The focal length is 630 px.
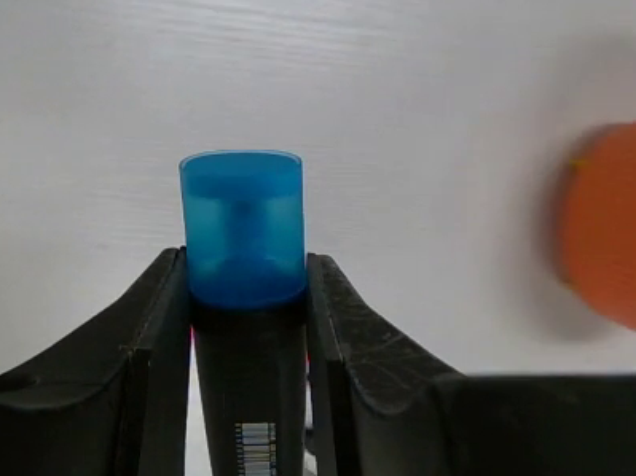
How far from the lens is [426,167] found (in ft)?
1.294

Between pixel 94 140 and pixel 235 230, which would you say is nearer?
pixel 235 230

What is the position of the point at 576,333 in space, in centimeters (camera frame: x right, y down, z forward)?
(19.3, 7.1, 48.4)

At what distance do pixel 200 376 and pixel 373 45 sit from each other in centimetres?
26.9

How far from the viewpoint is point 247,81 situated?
333mm

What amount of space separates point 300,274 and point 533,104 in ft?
1.103

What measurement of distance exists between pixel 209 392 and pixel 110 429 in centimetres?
7.7

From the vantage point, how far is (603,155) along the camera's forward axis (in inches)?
16.14

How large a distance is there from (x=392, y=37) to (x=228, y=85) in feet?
0.345

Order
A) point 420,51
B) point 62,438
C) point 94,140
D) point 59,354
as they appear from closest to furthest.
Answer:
point 62,438 < point 59,354 < point 94,140 < point 420,51

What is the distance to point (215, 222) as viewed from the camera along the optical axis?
0.124 meters

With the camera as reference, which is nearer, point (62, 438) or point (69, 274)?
point (62, 438)

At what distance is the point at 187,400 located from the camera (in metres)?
0.110

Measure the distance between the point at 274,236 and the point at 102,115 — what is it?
21.3cm

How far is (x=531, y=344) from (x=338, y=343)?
41.0cm

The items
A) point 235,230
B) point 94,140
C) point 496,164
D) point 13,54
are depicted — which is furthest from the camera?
point 496,164

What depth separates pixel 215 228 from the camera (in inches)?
4.89

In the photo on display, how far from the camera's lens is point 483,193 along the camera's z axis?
1.371 ft

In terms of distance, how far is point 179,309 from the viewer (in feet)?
0.340

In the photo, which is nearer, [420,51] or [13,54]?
[13,54]

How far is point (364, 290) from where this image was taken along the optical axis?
39.5 centimetres

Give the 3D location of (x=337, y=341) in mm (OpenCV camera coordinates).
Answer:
(3, 15, 91)

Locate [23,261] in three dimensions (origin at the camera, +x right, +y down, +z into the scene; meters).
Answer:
(-0.148, 0.012, 0.304)
